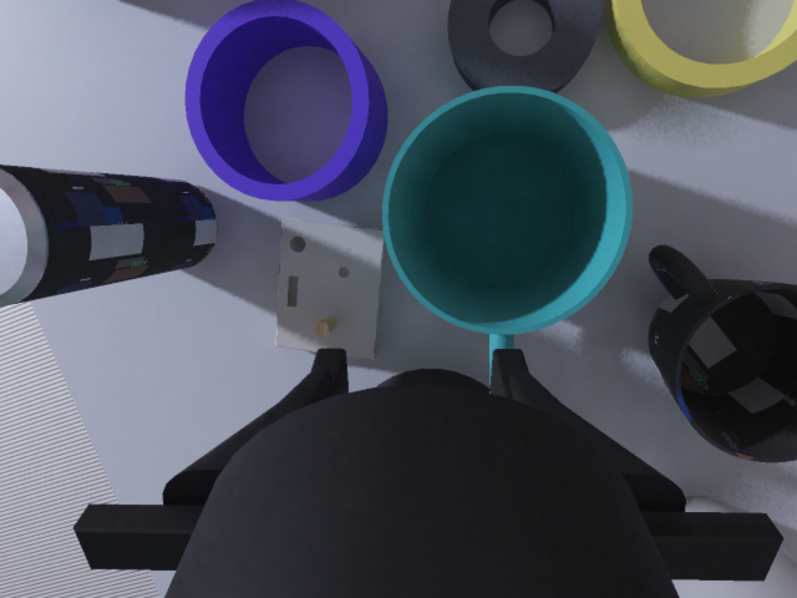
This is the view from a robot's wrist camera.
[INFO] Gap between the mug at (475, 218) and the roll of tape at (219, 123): 3.0 cm
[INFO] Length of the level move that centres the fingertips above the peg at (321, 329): 7.3 cm
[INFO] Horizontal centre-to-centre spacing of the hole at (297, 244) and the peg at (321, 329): 4.7 cm
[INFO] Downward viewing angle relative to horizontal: 76°
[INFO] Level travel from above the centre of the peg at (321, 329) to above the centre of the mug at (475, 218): 11.0 cm
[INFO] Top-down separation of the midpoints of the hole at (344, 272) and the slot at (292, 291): 3.2 cm
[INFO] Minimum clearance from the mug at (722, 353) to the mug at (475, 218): 3.0 cm
